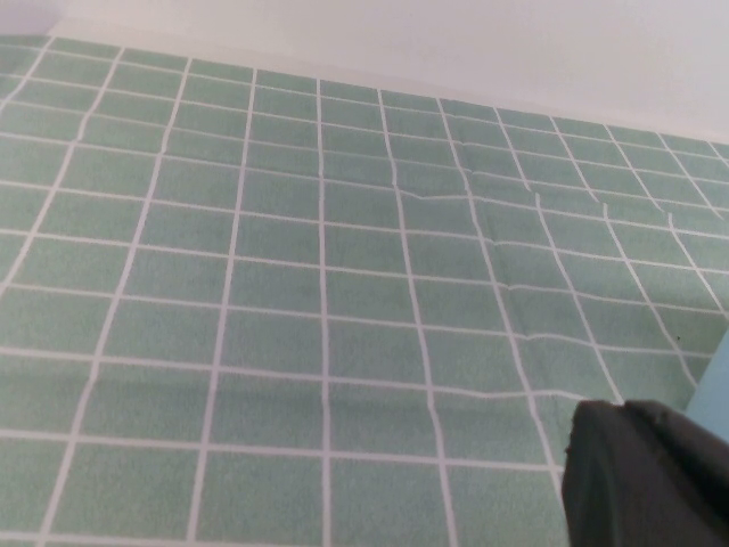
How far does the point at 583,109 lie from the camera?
2.234 ft

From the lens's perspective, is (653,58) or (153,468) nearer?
(153,468)

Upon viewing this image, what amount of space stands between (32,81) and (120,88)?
0.061 m

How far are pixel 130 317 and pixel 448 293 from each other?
0.598 feet

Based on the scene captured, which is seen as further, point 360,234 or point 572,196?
point 572,196

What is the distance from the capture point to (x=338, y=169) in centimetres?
50.8

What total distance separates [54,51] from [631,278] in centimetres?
47.7

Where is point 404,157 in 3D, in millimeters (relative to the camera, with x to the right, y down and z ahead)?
(38, -100, 545)

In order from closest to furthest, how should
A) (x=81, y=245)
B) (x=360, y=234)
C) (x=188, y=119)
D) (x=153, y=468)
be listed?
(x=153, y=468), (x=81, y=245), (x=360, y=234), (x=188, y=119)

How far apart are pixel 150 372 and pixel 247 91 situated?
323mm

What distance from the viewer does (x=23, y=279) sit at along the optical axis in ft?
1.172

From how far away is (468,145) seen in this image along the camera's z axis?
58.8 centimetres

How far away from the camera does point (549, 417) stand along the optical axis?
0.352 m

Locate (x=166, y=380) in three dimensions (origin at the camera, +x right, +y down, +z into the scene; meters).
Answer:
(-0.089, 0.045, 0.325)

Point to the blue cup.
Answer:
(713, 377)

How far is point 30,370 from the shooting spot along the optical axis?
0.315m

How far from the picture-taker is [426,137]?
1.910 ft

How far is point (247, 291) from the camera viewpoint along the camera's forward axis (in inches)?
15.07
